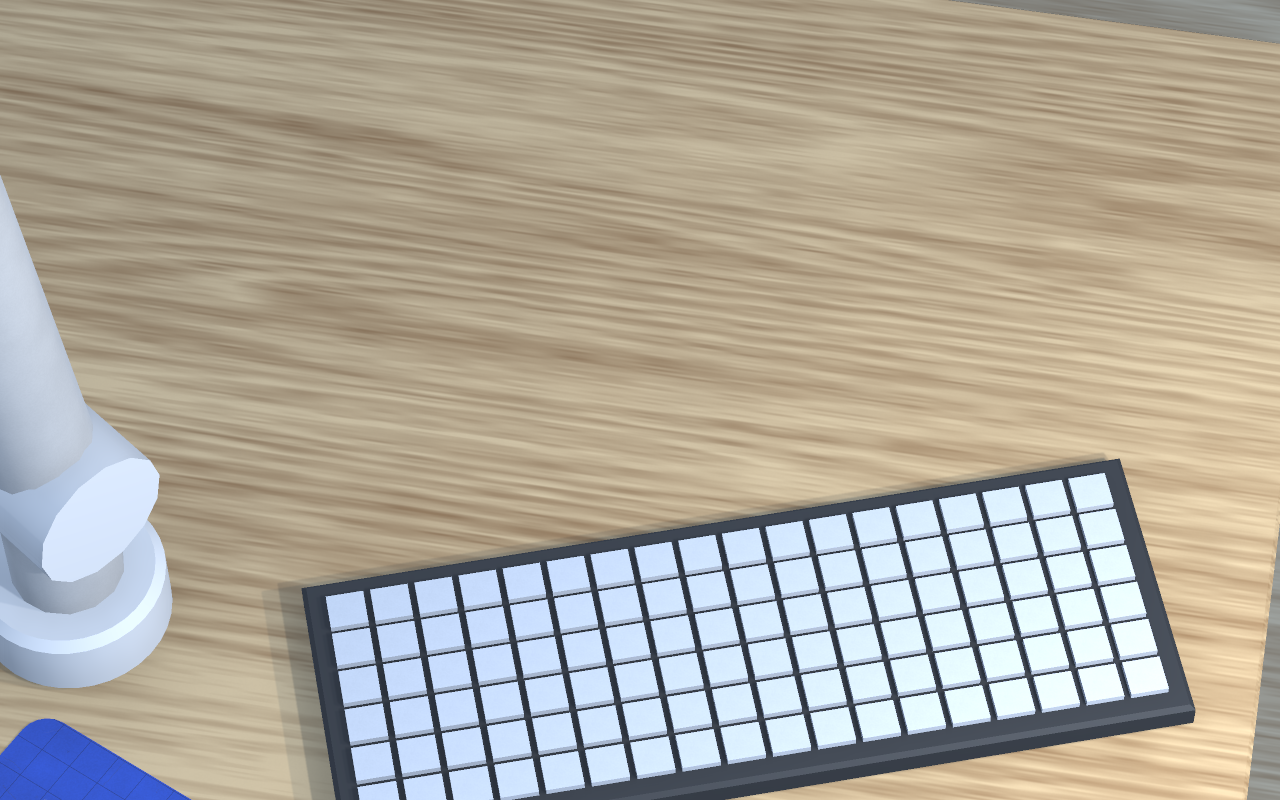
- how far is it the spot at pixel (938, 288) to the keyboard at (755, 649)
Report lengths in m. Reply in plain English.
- A string stretched from the spot at pixel (938, 288) to the keyboard at (755, 649) would measure 0.22 meters.
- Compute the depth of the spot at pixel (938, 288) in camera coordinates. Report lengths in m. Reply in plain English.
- The camera sees the spot at pixel (938, 288) at a depth of 1.95 meters.
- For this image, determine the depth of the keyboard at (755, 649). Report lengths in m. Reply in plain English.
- Seen from the camera, the keyboard at (755, 649) lies at a depth of 1.82 meters.
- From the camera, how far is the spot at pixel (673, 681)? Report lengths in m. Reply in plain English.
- The distance from the camera to the spot at pixel (673, 681) is 1.81 meters.
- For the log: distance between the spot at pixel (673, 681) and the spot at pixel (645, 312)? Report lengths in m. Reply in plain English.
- A string stretched from the spot at pixel (673, 681) to the spot at pixel (645, 312) would measure 0.21 meters.
